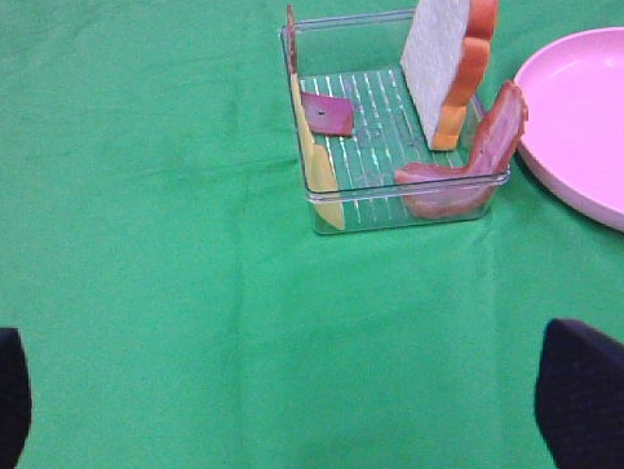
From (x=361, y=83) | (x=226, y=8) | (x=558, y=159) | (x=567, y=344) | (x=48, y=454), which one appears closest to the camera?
(x=567, y=344)

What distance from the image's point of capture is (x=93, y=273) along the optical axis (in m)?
0.430

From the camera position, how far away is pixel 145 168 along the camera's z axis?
0.487 meters

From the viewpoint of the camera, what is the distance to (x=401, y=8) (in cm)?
60.8

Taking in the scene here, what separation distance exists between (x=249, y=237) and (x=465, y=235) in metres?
0.149

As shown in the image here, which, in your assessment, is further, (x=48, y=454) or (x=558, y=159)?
(x=558, y=159)

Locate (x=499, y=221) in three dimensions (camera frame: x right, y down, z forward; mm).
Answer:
(130, -9, 453)

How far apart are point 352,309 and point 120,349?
147 millimetres

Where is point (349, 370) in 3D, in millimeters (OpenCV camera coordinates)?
(22, 81, 389)

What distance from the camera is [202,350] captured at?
0.397m

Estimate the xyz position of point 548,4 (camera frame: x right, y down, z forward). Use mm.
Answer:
(223, -218, 608)

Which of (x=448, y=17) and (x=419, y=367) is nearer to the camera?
(x=419, y=367)

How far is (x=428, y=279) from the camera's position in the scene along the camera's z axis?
0.425 meters

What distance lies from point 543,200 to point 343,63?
0.203m

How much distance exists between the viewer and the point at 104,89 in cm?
54.3

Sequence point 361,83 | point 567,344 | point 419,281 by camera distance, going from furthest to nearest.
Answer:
point 361,83
point 419,281
point 567,344

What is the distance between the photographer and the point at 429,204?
1.437ft

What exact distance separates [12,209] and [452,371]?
1.078 feet

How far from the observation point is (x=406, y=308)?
41.3cm

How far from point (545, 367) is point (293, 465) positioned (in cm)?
26.1

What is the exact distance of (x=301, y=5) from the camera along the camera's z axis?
61.3 centimetres

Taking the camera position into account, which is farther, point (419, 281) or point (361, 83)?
point (361, 83)

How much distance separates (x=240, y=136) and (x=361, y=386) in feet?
0.740
